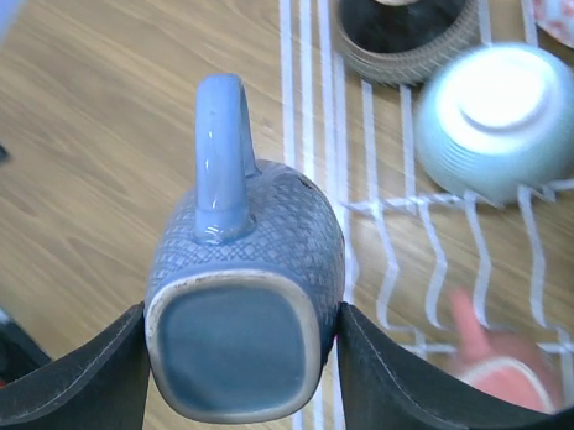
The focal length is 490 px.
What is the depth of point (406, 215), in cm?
38.1
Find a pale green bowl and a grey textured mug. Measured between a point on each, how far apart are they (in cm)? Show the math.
Pale green bowl: at (500, 126), depth: about 29.1 cm
Grey textured mug: at (246, 284), depth: about 11.1 cm
Difference across the image: about 16.9 cm
Depth difference = 29.1 - 11.1 = 18.0 cm
Straight-line distance = sqrt(difference across the image^2 + depth difference^2) = sqrt(16.9^2 + 18.0^2) = 24.7 cm
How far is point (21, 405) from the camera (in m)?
0.077
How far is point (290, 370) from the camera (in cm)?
11.8
